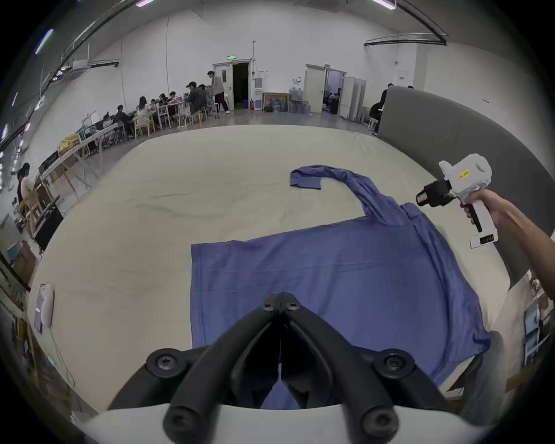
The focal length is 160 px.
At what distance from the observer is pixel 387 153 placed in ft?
2.709

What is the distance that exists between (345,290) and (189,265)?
267 millimetres

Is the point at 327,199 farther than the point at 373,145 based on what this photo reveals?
No

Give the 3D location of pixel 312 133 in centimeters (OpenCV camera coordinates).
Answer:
(21.7, -55.6, 92.3)

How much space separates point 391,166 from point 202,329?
92.3 cm

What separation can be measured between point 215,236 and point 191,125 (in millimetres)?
4671

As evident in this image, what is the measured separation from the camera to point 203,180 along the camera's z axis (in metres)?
0.467

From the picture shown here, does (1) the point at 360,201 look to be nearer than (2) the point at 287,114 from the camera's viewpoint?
Yes

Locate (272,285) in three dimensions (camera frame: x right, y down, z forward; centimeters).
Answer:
(-0.8, 9.7, 24.4)

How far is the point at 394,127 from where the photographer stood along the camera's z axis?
0.910 metres

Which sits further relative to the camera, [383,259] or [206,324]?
[383,259]

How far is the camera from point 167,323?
18.0cm

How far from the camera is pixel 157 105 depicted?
332.3 cm

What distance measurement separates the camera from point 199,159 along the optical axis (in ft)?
1.934

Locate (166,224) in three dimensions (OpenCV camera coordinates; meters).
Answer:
(-0.259, 0.004, 0.326)

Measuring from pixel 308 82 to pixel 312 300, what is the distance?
7.399 metres

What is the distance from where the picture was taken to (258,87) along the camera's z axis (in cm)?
475.2

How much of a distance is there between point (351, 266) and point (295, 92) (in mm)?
6772

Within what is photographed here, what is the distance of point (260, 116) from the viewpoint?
426.6 centimetres

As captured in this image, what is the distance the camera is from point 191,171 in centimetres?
51.1

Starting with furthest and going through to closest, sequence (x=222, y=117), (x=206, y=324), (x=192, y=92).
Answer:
(x=222, y=117), (x=192, y=92), (x=206, y=324)

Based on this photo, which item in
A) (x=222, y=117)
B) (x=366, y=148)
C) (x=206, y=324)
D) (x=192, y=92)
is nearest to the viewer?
(x=206, y=324)

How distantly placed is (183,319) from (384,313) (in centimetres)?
31.3
